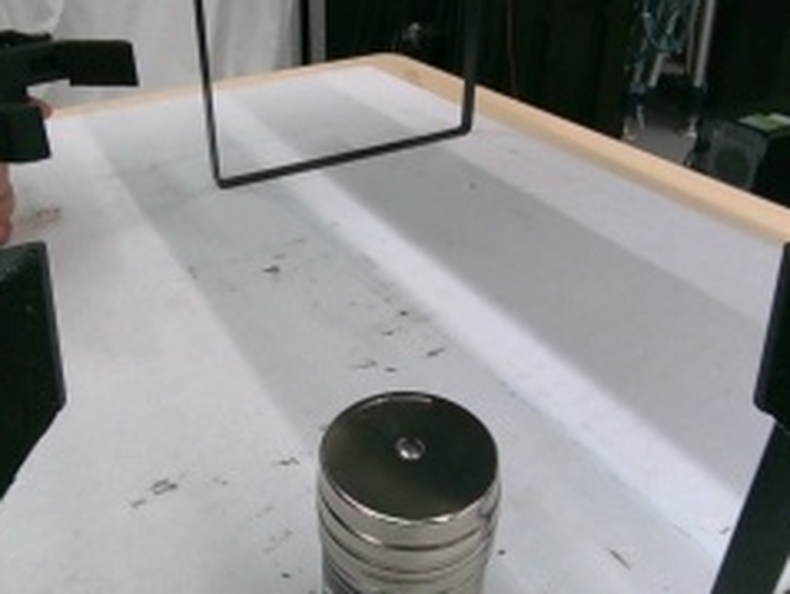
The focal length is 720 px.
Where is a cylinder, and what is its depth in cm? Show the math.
Location: (406, 456)
Endpoints: (320, 507), (496, 507)
Apparent size = 496 - 320 = 176 px
Actual size: about 3.7 cm
Depth = focal length * actual size / apparent size = 720 * 3.7 / 176 = 15.1 cm
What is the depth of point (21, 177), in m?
0.490
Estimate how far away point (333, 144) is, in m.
0.536
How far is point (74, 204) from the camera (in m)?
0.451
